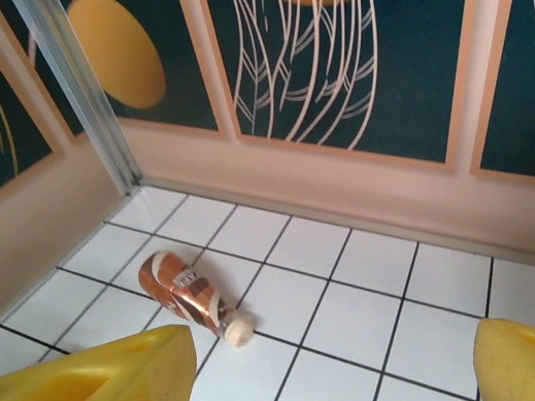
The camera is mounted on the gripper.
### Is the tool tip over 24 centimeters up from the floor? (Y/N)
Y

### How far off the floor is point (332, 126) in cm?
14.7 centimeters

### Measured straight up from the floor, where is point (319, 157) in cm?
9.1 centimeters

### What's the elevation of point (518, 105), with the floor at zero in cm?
20.4 centimeters

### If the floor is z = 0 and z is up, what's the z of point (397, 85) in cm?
21.6 centimeters

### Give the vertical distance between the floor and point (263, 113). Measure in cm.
15.5 centimeters

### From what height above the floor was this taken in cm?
44.6 centimeters

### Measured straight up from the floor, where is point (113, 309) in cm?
0.0 centimeters

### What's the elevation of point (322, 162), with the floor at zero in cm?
8.2 centimeters

